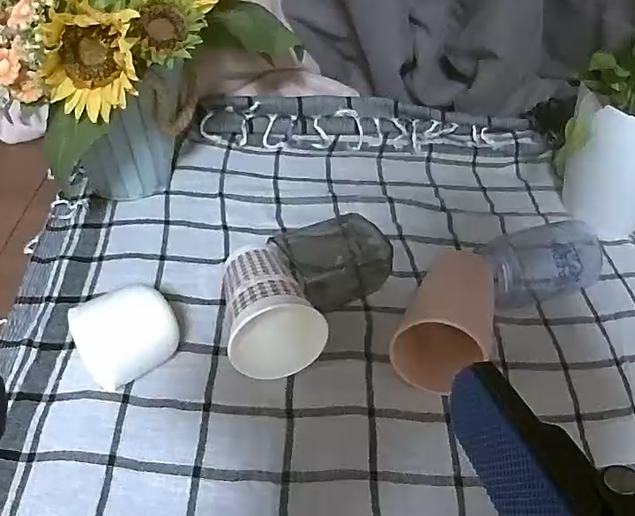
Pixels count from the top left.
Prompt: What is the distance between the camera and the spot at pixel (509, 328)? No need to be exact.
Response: 46 centimeters

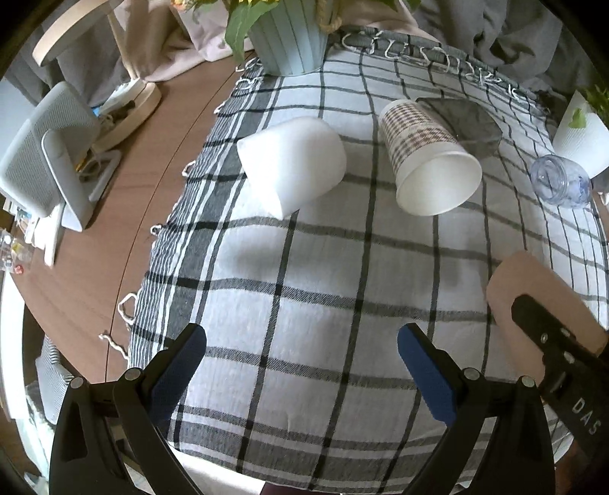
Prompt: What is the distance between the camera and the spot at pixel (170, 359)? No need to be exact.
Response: 7 centimeters

